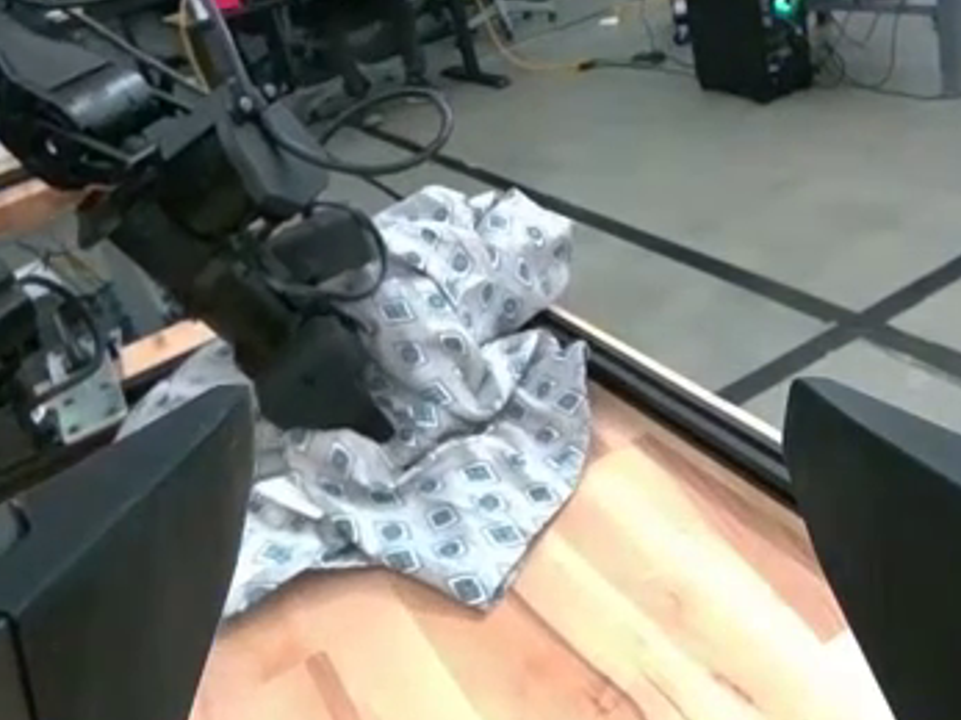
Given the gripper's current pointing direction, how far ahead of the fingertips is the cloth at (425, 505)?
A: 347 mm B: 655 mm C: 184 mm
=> A
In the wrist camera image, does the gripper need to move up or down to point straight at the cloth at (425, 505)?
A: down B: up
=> A
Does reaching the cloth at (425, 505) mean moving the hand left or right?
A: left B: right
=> A
